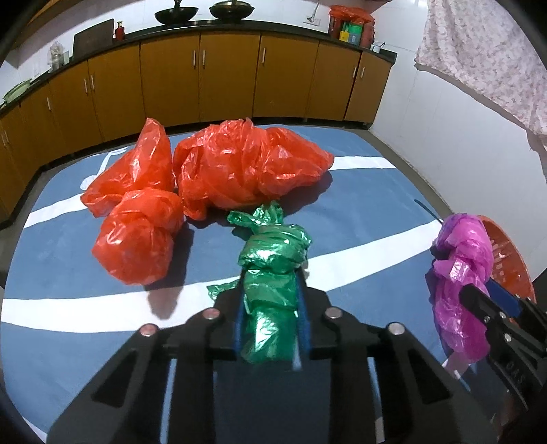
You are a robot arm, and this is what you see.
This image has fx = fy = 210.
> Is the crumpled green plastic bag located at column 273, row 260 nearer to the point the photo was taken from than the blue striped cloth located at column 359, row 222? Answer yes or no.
Yes.
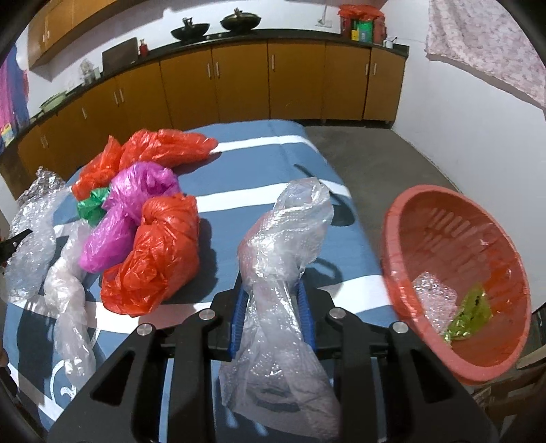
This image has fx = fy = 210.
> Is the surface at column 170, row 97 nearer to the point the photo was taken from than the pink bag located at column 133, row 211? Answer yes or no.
No.
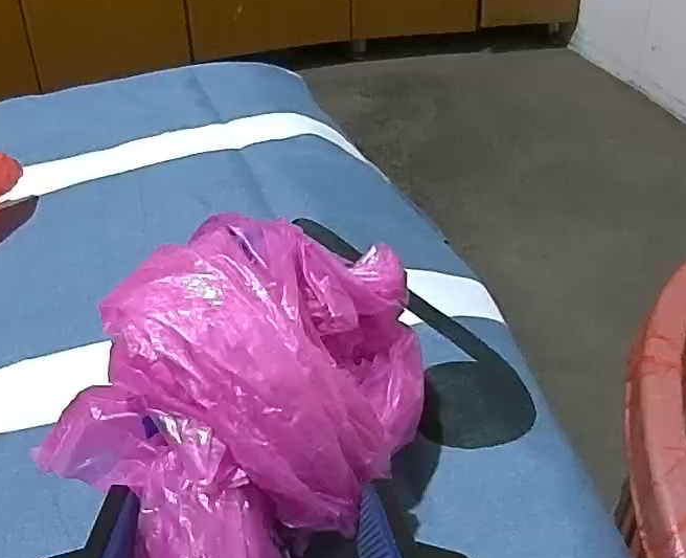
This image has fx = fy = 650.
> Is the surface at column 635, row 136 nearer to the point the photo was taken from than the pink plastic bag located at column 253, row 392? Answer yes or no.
No.
